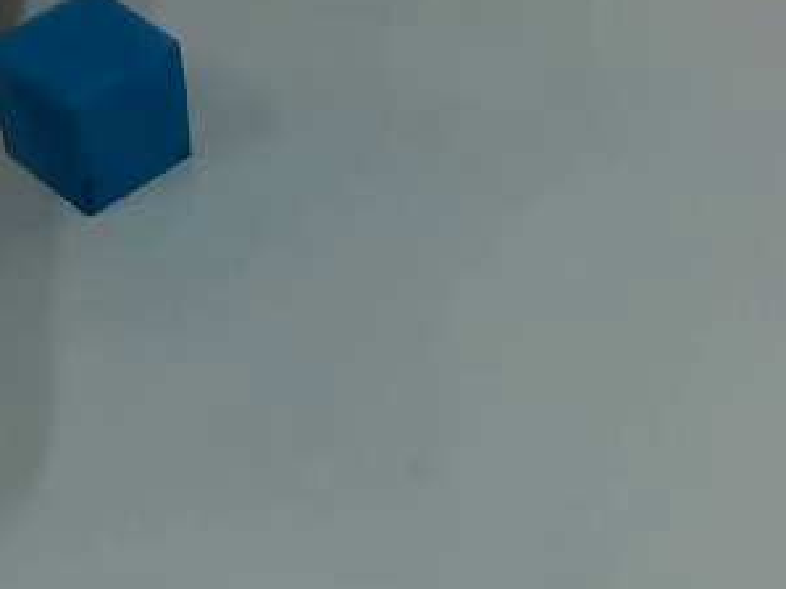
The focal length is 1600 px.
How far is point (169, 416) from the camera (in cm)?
51.0
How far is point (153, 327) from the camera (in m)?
0.535
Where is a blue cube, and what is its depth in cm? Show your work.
Location: (93, 98)
Edge pixels: (42, 11), (144, 183)
Size in pixels = √((144 - 42)² + (183 - 11)²) = 200 px
True size ≈ 6.8 cm
Distance = focal length × true size / size in pixels = 1600 × 6.8 / 200 = 54.4 cm
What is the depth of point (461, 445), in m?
0.500
